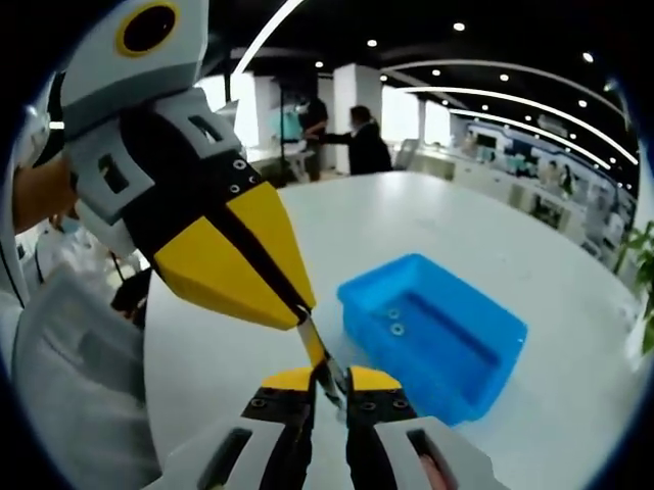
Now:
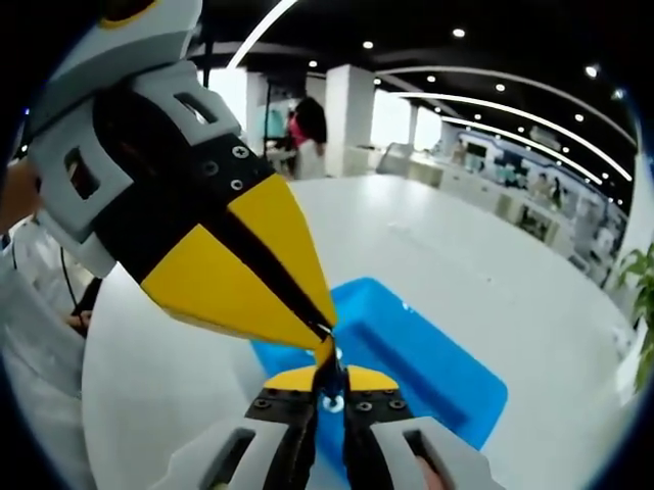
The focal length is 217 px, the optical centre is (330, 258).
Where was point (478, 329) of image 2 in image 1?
[499, 297]
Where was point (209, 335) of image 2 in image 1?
hidden
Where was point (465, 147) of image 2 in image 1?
[475, 138]
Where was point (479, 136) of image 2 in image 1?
[488, 126]
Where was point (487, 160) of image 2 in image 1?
[498, 151]
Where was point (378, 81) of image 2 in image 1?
[384, 77]
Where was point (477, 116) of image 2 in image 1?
[485, 107]
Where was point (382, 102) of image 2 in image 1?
[390, 98]
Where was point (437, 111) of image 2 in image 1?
[445, 104]
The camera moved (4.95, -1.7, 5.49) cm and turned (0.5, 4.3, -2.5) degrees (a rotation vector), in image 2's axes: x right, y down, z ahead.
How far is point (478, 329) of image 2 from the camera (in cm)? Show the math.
In image 1: (499, 297)
Lens distortion: too large to triangulate
Depth by eye: about 22.1 cm
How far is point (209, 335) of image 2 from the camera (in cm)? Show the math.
In image 1: hidden, so can't triangulate
Depth by eye: about 19.5 cm
